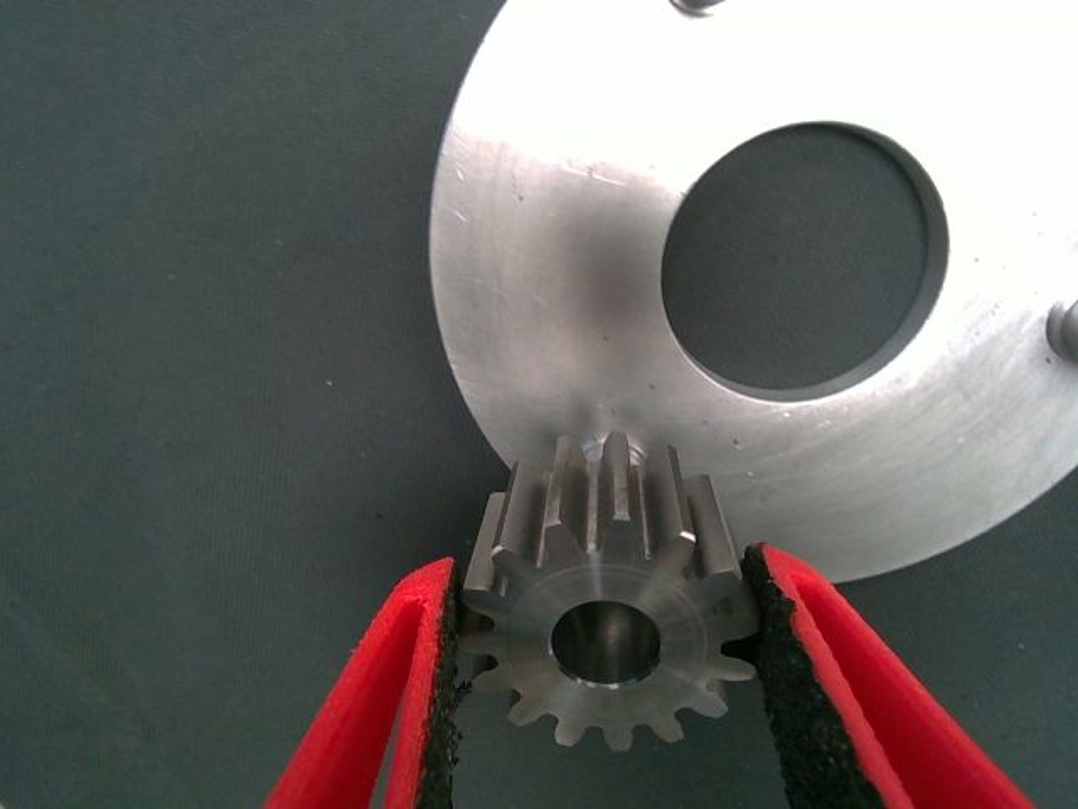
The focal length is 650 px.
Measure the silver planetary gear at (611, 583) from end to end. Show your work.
Physical size ~ 4.6 cm
Endpoints: (606, 738), (616, 433)
Size in pixels = sqrt((616 - 606)**2 + (738 - 433)**2) = 305 px
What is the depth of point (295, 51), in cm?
11.7
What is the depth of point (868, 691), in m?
0.071
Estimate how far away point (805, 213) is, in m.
0.118
